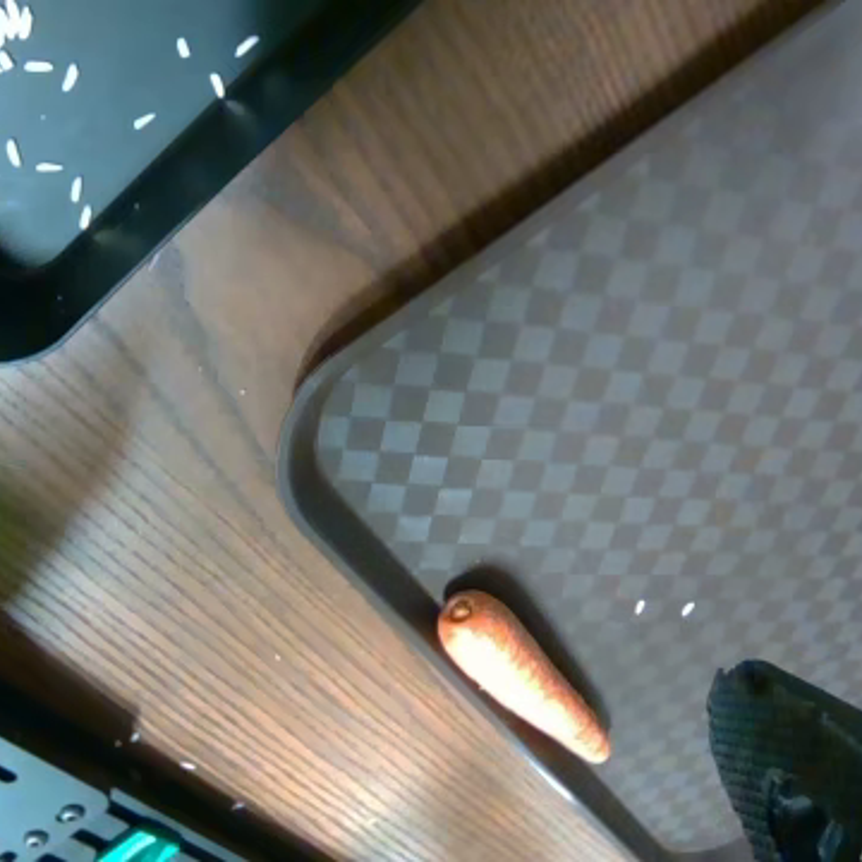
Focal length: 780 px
Prompt: Test item: indicate whether the carrot is located left or right of the gripper.
Response: right

Prompt: Would the carrot remain out ahead of the end effector after it moves 7 centimeters forward? Return a boolean.
Response: true

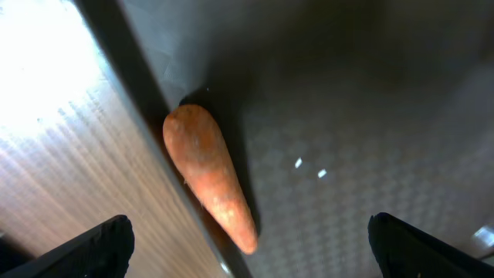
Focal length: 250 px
Prompt: Test item: indicate whether the carrot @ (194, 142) is located left or right of the gripper.
Response: left

Prompt: Would the carrot remain out ahead of the end effector after it moves 5.9 centimeters forward? Return a boolean.
Response: false

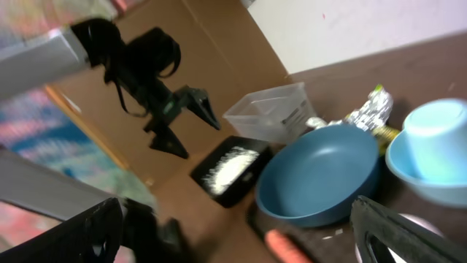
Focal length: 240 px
Prompt: Test item: indicate whether the pale blue cup @ (435, 123) is located left or right of the gripper.
Response: right

Prompt: Would the pale blue cup @ (435, 123) remain out ahead of the end effector after it moves 8 centimeters forward? Return a boolean.
Response: true

